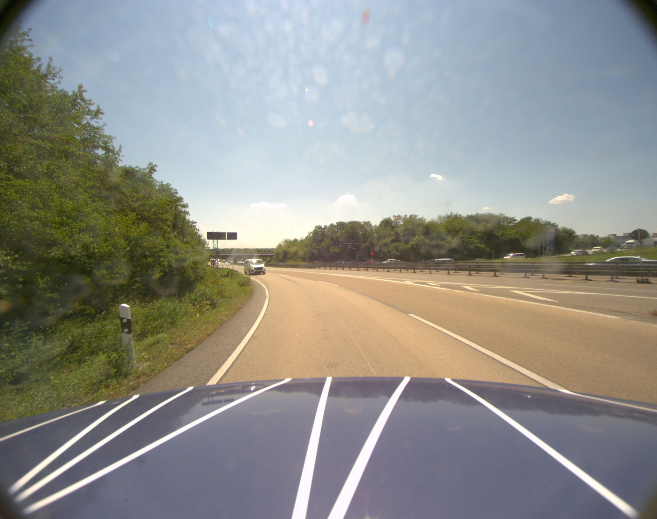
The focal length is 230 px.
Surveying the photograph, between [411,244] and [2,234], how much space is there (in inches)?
2950

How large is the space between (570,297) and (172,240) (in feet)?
57.6

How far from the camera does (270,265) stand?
77687mm

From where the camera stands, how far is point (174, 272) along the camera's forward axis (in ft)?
33.8

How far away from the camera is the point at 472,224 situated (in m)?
77.1

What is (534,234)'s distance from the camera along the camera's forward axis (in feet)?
239

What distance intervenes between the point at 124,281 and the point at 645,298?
57.7ft

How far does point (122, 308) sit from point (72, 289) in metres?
2.10

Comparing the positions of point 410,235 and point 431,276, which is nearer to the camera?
point 431,276

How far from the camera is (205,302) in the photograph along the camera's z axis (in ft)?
33.2

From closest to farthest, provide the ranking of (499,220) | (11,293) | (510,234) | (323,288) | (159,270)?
(11,293)
(159,270)
(323,288)
(510,234)
(499,220)

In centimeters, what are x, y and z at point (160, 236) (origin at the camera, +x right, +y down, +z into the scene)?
(-811, -124, 1102)

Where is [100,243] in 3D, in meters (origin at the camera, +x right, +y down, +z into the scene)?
(-6.50, -0.52, 6.55)

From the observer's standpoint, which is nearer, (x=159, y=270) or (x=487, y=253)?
(x=159, y=270)

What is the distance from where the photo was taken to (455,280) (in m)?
15.6

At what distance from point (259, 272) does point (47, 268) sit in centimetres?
2430

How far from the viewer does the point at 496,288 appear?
1116 cm

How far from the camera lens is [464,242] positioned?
233 ft

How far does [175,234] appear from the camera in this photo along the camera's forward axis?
12.7 metres

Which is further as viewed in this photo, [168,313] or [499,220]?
[499,220]

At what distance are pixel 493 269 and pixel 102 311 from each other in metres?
23.1

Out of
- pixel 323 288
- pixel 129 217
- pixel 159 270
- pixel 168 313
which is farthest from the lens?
pixel 323 288

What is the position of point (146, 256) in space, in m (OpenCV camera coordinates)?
(-7.04, -0.21, 8.88)
